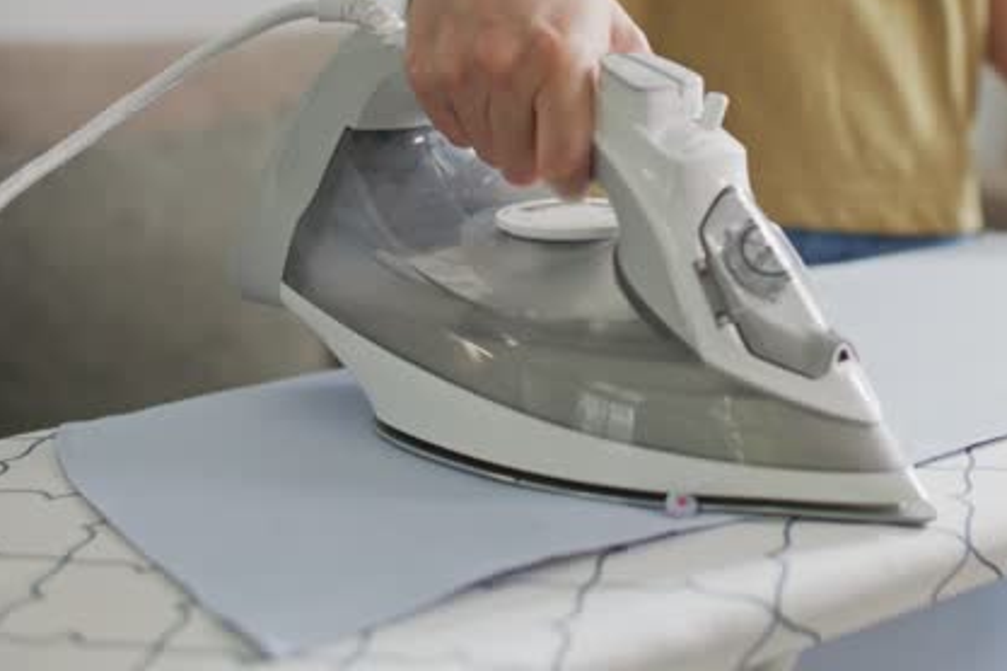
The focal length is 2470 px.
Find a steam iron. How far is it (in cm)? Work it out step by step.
Position in the image: (573, 305)
Endpoints: (269, 165), (930, 508)
Size in pixels = sqrt((930 - 269)^2 + (508 - 165)^2) = 745 px
True size ≈ 27.0 cm
Depth = focal length * true size / size in pixels = 2470 * 27.0 / 745 = 89.5 cm
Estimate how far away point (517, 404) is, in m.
0.897
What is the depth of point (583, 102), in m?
0.871
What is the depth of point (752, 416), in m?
0.872
